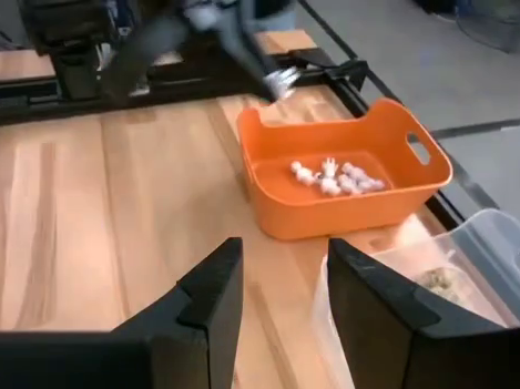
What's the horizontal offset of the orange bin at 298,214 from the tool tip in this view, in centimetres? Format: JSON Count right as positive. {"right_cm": 2.6}
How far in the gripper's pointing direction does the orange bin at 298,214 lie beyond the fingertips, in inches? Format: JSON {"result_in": 8.0}
